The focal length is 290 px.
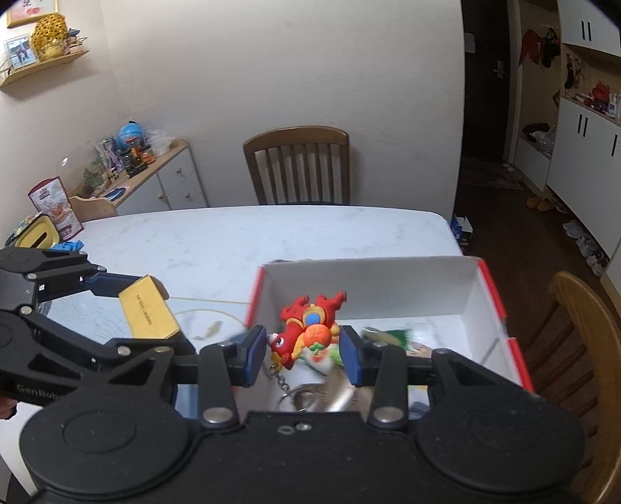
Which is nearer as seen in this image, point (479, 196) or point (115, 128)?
point (115, 128)

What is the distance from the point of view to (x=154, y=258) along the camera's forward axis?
1.957 feet

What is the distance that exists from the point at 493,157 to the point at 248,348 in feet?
10.58

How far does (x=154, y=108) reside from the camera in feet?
3.74

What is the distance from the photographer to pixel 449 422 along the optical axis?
4.9 centimetres

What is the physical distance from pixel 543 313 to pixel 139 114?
2.34 metres

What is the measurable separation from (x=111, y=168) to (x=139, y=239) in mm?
699

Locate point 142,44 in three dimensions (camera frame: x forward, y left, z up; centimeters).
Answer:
(90.5, 76.8, 105.1)

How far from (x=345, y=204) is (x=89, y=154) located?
1181 mm

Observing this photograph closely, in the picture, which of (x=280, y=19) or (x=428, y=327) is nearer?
(x=428, y=327)

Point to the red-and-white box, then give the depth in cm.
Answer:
(388, 283), 35.6 cm

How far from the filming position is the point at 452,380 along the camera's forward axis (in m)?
0.07

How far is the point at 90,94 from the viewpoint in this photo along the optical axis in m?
0.89

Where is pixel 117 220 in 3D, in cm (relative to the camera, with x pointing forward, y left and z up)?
(78.8, 60.5, 14.4)

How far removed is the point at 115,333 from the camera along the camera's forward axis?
1.434 ft

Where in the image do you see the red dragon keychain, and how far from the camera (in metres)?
[307,330], 0.139 metres

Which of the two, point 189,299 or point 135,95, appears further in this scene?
point 135,95

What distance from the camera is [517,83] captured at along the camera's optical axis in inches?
67.97

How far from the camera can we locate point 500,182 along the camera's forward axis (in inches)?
82.21
